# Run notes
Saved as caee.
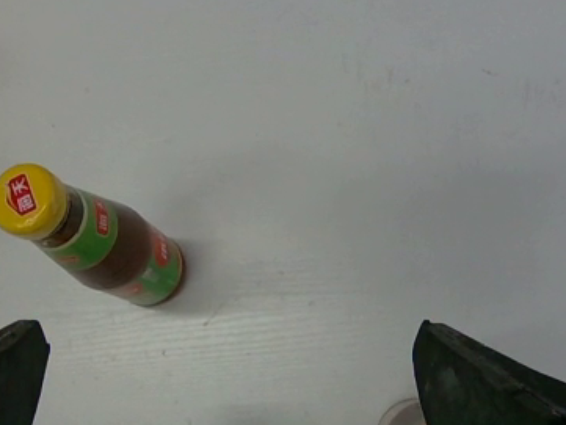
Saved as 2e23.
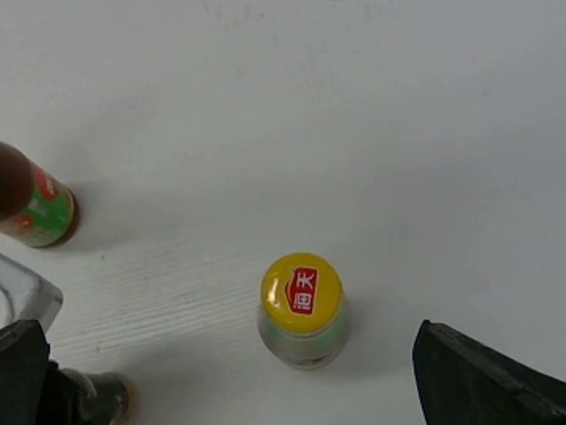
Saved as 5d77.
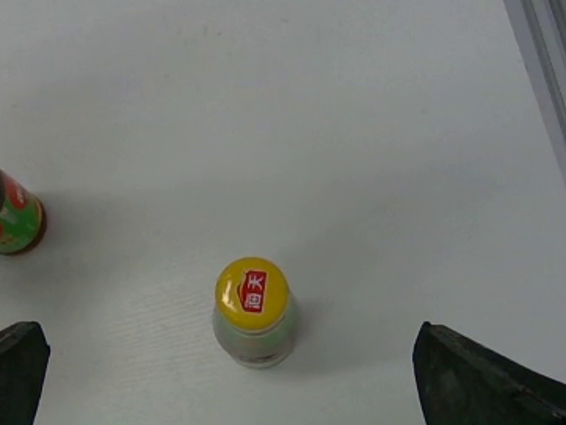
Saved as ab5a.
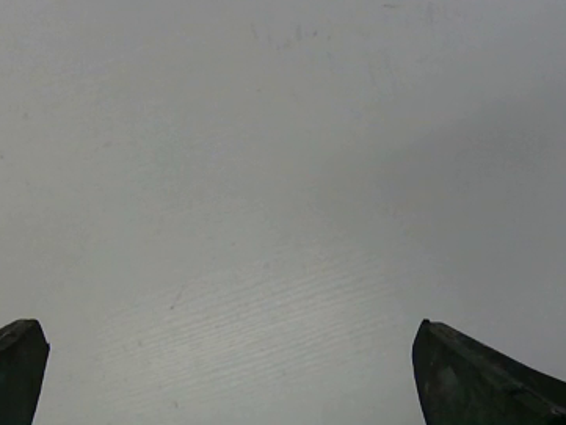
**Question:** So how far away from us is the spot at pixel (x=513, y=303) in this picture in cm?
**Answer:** ~39.2 centimeters.

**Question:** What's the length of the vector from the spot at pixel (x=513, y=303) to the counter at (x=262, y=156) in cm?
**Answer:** ~19.3 centimeters.

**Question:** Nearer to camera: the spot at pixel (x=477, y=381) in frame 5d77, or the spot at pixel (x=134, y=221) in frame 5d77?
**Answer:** The spot at pixel (x=477, y=381) in frame 5d77.

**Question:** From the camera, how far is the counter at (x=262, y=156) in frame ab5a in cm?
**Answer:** ~44.8 centimeters.

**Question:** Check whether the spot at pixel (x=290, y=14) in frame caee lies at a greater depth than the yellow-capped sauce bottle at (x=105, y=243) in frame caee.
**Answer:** Yes.

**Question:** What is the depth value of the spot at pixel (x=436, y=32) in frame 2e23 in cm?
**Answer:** ~48.0 centimeters.

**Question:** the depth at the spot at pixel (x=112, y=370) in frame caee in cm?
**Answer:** ~42.1 centimeters.

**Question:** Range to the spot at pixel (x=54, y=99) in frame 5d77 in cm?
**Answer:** ~49.8 centimeters.

